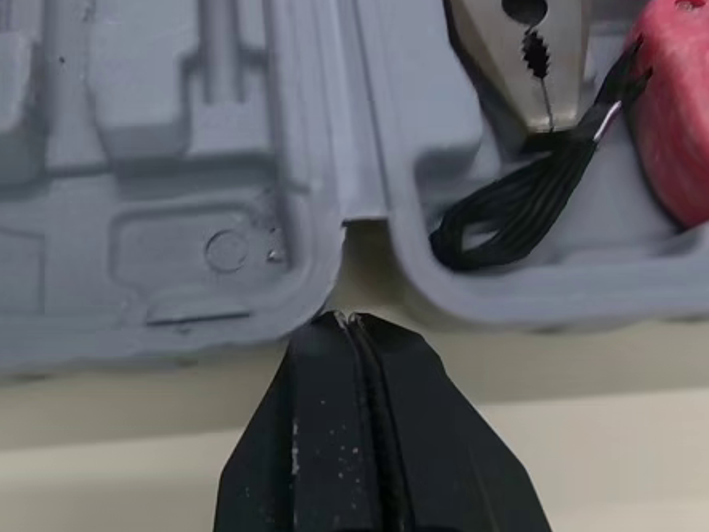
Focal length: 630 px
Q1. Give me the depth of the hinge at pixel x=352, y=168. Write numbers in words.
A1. one hundred millimetres

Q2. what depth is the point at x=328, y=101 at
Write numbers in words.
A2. one hundred five millimetres

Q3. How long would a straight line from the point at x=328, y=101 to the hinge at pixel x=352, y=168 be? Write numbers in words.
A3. thirteen millimetres

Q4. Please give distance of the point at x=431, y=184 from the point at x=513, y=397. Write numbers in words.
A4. thirty-nine millimetres

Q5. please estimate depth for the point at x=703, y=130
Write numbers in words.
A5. one hundred ten millimetres

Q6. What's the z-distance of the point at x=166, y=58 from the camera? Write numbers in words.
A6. one hundred seven millimetres

